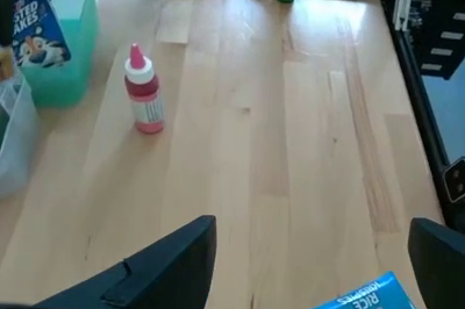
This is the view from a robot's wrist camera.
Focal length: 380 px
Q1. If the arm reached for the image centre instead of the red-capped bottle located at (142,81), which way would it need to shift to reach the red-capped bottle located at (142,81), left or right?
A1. Left.

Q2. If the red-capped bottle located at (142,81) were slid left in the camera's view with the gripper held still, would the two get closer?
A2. No.

